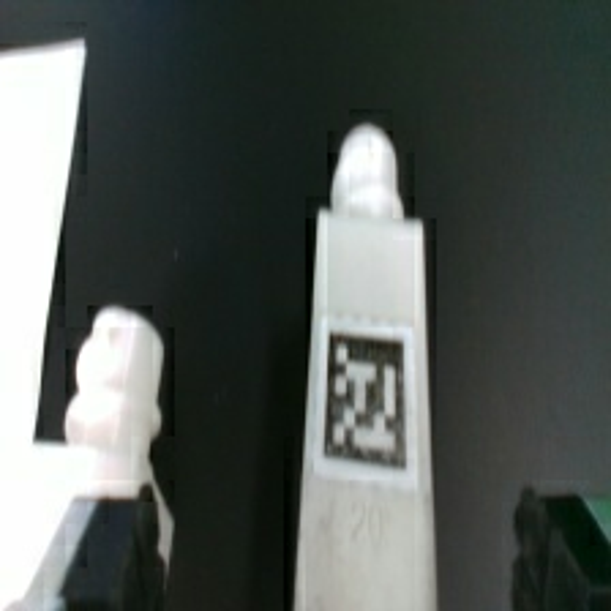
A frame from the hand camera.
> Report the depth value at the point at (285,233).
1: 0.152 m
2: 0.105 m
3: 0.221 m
1
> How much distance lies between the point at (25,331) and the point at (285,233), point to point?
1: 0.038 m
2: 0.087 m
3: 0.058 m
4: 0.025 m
2
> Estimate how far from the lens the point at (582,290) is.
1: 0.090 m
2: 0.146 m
2
